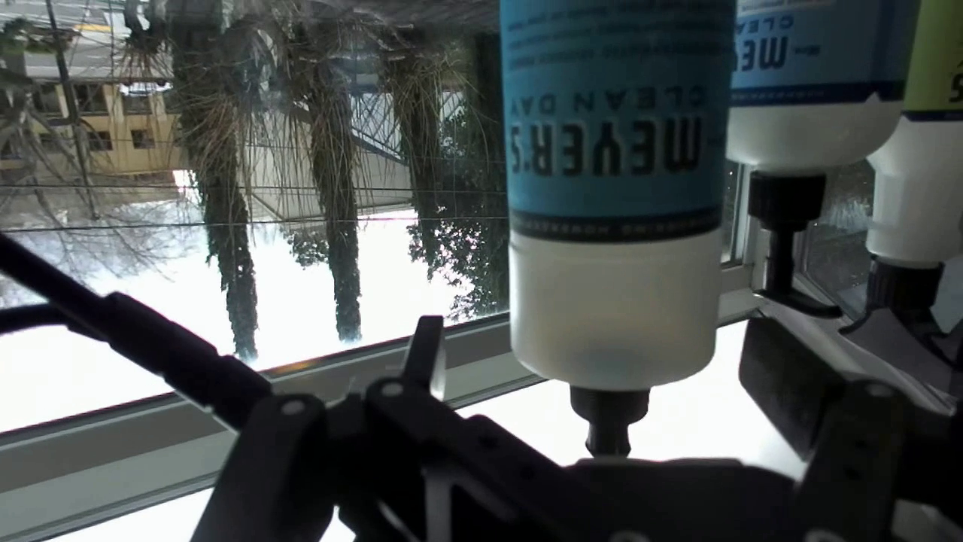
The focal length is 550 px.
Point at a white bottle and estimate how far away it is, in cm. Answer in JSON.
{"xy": [617, 66], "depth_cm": 12.3}
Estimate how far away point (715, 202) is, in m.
0.14
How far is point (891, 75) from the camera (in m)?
0.18
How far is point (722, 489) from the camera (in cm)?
8.9
